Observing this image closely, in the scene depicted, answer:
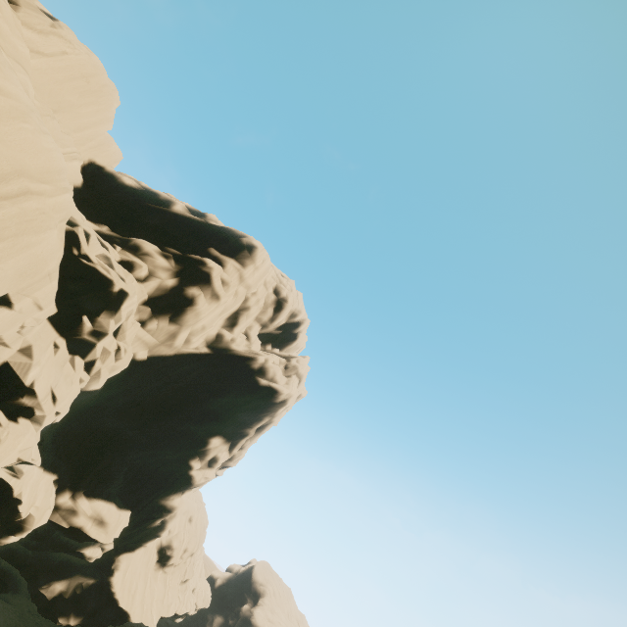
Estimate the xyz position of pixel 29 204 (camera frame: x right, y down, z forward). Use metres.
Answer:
(-9.66, -3.72, 10.68)

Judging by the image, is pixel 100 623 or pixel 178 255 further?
pixel 100 623

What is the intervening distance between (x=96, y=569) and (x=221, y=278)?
105 ft

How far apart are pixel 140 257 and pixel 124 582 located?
1264 inches

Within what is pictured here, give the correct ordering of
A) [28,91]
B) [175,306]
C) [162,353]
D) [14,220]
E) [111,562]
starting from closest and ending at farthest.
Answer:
[14,220]
[28,91]
[175,306]
[162,353]
[111,562]

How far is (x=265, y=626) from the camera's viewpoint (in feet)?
238

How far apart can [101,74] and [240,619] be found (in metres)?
104

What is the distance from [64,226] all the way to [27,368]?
6.57 m

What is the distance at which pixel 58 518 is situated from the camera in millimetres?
24719

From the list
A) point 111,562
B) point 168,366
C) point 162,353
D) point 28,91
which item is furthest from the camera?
point 111,562

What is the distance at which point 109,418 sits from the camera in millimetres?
28375

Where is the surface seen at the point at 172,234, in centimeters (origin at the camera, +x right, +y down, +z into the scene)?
(-1167, -655, 2603)

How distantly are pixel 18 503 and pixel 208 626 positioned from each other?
8108 centimetres

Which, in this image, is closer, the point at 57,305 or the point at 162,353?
the point at 57,305

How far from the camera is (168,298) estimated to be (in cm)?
2358

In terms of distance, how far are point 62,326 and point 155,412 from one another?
15.3 m

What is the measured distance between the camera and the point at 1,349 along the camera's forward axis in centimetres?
1321

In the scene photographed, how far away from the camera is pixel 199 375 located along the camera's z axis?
29.8 meters

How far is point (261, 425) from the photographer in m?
37.4

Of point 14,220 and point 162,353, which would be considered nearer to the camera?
point 14,220

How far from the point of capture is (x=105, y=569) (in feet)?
103

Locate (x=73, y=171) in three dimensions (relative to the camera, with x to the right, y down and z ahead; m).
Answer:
(-15.91, -9.41, 20.83)

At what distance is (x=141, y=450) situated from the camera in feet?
99.3
